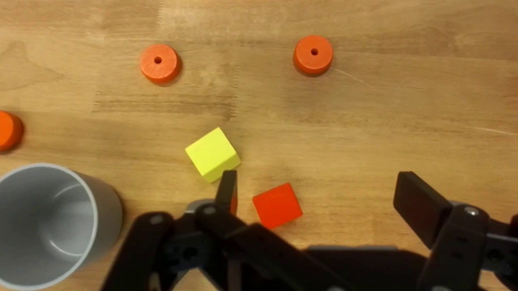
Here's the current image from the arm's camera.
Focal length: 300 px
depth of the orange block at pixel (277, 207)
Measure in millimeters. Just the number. 233
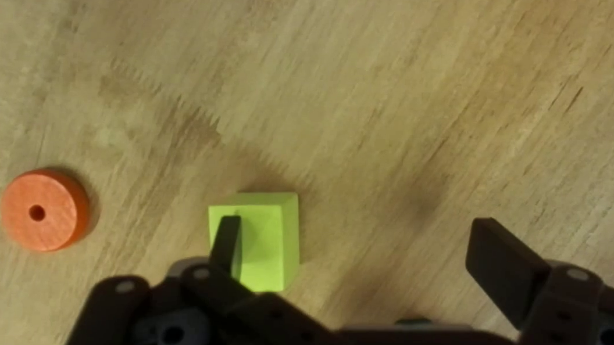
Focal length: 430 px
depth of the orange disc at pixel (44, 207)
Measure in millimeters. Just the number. 186
